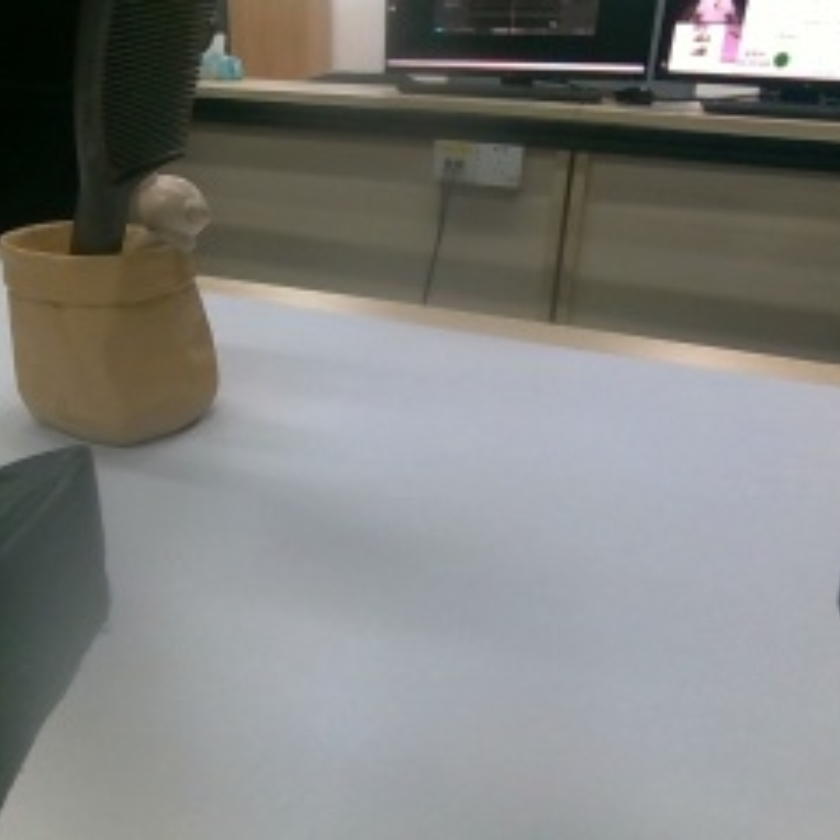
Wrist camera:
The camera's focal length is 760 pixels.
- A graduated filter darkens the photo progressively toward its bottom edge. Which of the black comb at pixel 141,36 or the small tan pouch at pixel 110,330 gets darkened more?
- the small tan pouch
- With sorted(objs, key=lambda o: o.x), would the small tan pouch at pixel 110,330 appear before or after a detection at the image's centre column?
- before
